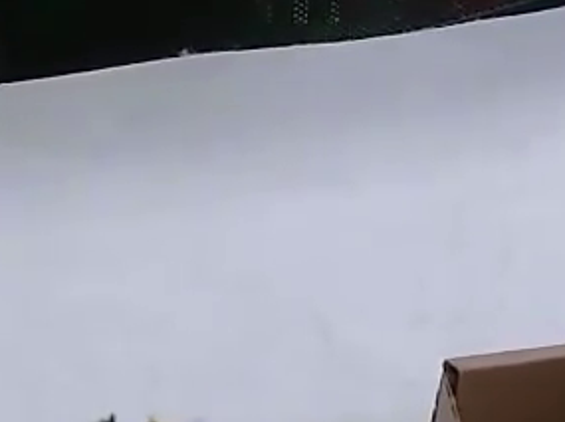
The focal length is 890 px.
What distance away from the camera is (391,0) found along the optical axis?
0.614m

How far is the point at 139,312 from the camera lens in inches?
12.39

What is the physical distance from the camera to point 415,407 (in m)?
0.278

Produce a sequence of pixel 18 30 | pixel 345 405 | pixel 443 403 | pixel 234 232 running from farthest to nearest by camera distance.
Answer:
pixel 18 30 > pixel 234 232 > pixel 345 405 > pixel 443 403

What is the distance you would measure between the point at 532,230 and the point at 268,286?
0.101 m

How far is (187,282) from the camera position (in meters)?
0.327

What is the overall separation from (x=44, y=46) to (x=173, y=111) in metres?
0.224

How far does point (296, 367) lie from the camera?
0.292 metres

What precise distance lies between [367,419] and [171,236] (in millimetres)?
116

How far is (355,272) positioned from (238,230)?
0.051 meters

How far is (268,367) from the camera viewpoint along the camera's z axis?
293mm

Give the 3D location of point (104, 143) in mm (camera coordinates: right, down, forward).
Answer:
(-81, -31, 403)

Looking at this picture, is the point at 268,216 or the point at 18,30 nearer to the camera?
the point at 268,216

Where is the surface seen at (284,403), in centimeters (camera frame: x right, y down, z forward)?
(0.1, 6.1, 28.0)

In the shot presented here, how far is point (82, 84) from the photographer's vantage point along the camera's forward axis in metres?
0.445

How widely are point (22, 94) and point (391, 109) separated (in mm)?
179

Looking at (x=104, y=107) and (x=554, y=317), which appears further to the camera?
(x=104, y=107)

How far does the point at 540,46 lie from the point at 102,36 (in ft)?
0.945

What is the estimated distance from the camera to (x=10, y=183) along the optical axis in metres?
0.381

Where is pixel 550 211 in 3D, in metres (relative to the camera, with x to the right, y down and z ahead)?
(0.100, 0.001, 0.354)

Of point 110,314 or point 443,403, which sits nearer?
point 443,403

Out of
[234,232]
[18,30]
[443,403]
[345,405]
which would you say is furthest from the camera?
[18,30]

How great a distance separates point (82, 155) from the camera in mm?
397
